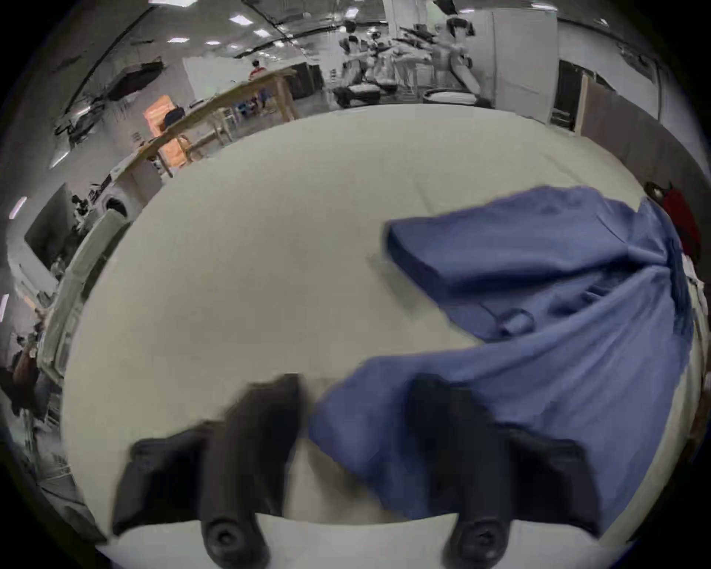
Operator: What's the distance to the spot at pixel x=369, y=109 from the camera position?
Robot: 495mm.
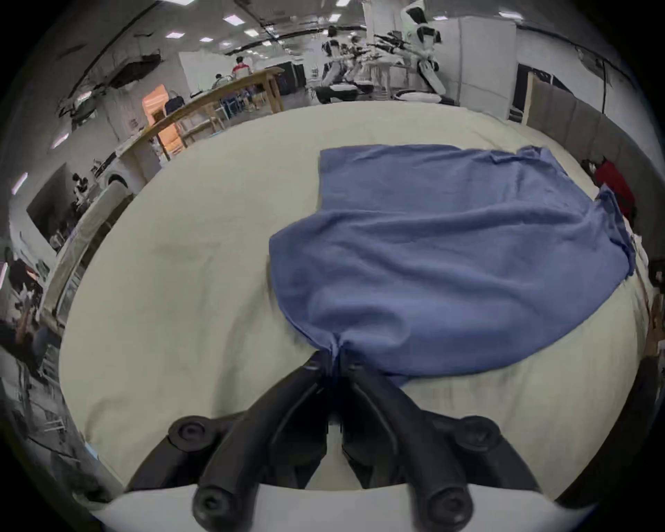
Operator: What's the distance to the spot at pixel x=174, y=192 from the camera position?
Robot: 348mm.
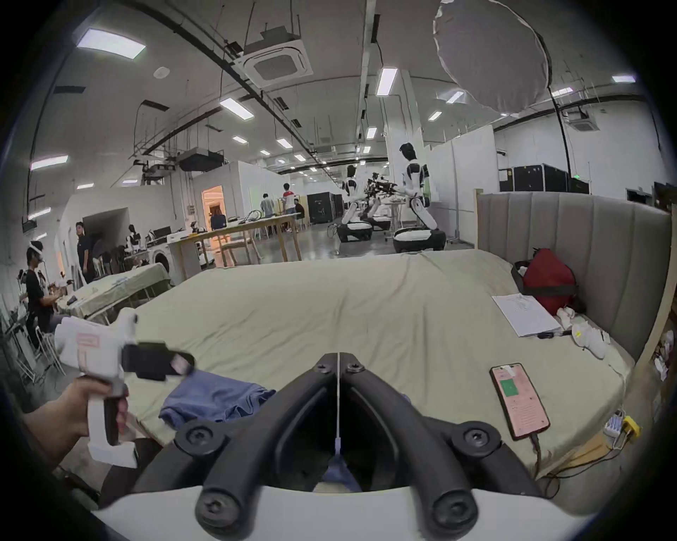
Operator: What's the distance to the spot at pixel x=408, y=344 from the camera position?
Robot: 413mm.
